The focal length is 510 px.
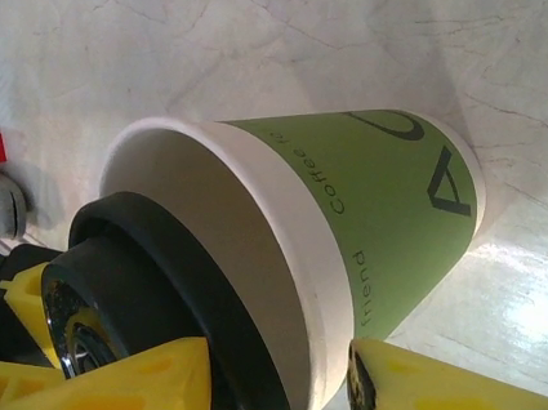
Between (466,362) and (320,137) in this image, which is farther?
(466,362)

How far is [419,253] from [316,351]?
0.050 m

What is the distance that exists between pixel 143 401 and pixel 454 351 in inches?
6.57

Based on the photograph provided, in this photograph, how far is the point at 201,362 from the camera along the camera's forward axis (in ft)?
0.278

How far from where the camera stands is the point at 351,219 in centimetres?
11.2

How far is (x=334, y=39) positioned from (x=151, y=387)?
0.169 m

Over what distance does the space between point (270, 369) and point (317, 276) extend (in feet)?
0.063

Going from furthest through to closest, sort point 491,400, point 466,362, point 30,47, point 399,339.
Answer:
1. point 30,47
2. point 399,339
3. point 466,362
4. point 491,400

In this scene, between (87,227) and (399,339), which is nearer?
(87,227)

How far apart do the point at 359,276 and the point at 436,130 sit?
0.264ft

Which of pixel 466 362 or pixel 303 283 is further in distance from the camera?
pixel 466 362

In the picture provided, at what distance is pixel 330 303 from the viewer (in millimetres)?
102

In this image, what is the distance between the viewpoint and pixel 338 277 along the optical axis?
0.342 ft

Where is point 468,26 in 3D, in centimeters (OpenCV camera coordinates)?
(6.6, -6.0, 16.7)

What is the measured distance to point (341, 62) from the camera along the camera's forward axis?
0.678 feet

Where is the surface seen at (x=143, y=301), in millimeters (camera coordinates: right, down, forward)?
(-25, 18, 99)

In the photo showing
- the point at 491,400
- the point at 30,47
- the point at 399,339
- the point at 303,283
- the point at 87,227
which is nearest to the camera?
the point at 491,400

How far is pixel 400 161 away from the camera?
0.454ft

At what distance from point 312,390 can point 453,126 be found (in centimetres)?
11.7

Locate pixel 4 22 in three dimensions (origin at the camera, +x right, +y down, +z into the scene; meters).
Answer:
(-0.250, -0.169, 0.455)

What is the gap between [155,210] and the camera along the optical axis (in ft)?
0.352

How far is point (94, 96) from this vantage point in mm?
366

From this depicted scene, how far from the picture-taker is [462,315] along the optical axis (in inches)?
7.85
